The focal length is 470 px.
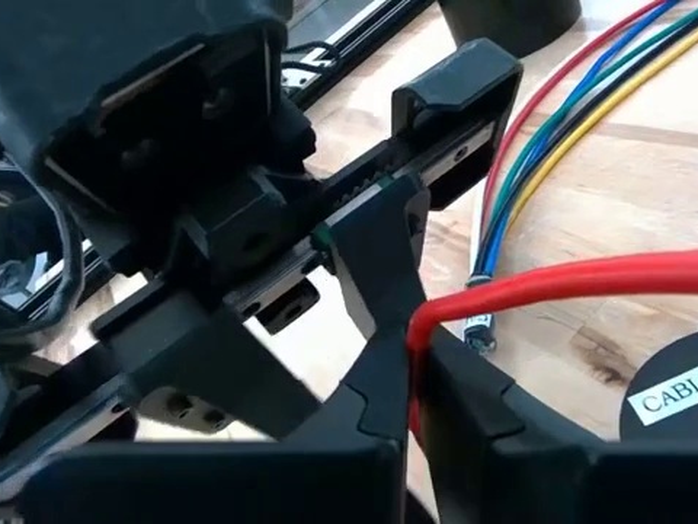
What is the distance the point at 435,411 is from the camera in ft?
0.291

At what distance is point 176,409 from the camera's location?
0.370ft

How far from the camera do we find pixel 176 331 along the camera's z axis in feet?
0.360

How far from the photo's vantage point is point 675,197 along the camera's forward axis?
211 millimetres

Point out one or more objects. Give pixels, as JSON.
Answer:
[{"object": "red wire", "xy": [418, 342]}]

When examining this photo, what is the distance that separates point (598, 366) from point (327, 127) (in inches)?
14.77

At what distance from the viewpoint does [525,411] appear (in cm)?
6.4

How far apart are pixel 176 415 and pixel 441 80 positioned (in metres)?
0.109

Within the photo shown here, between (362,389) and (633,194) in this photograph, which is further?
(633,194)

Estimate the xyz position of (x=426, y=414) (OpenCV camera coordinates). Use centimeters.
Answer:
(1.6, 3.0, 9.4)

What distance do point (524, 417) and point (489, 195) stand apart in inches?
9.15

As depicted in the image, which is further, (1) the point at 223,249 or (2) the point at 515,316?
(2) the point at 515,316

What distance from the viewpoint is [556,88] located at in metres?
0.319

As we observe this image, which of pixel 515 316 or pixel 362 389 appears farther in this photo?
pixel 515 316

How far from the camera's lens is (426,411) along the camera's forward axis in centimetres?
9.4

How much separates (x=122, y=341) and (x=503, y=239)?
19.6cm

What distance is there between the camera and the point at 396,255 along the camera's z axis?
0.120 metres

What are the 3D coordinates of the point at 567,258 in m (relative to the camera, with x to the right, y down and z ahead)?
(0.105, -0.002, 0.221)
